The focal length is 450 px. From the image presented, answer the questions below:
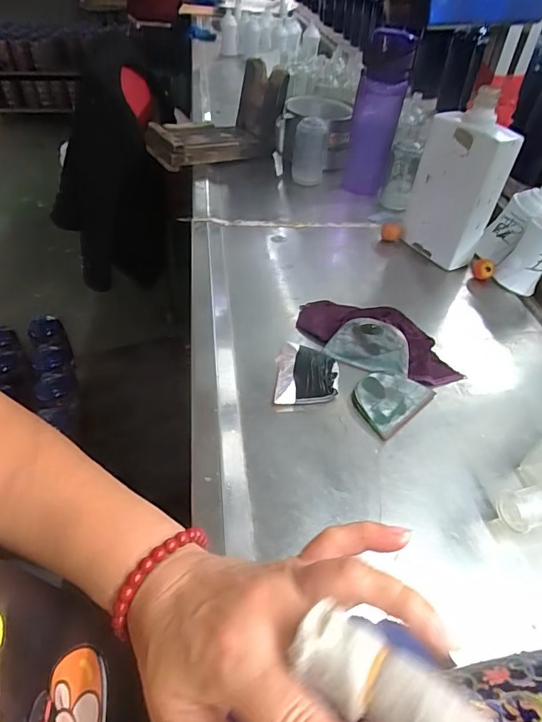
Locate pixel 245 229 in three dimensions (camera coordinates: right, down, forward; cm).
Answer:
(-3.8, -20.0, 68.2)

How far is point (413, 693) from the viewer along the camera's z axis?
15.1 centimetres

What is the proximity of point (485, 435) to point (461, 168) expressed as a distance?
33.8 centimetres

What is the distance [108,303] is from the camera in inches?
59.89

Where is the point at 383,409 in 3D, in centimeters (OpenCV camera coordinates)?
(10.4, 4.5, 41.9)

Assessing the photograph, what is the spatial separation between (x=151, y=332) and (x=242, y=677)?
141.8 cm

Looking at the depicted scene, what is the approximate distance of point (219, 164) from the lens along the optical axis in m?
0.822

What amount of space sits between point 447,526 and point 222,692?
23.9cm

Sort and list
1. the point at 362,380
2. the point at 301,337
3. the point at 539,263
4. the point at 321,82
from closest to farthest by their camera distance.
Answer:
the point at 362,380, the point at 301,337, the point at 539,263, the point at 321,82

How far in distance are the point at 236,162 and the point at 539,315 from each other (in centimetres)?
57.5

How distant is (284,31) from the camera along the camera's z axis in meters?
1.422

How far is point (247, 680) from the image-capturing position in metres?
0.166

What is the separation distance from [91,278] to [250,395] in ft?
3.477

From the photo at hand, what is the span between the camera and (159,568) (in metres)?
0.231

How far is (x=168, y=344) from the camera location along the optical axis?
1.312 meters

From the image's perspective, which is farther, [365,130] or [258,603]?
[365,130]

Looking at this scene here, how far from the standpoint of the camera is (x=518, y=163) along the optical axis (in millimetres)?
778

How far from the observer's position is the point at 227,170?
83.7 centimetres

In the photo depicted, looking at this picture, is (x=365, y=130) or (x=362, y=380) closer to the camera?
(x=362, y=380)

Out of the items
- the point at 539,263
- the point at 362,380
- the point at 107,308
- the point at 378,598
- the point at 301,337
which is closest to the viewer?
the point at 378,598

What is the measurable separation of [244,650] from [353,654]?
4.2cm

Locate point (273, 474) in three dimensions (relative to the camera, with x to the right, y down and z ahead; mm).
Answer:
(2, 93, 367)

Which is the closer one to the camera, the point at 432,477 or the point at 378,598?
the point at 378,598
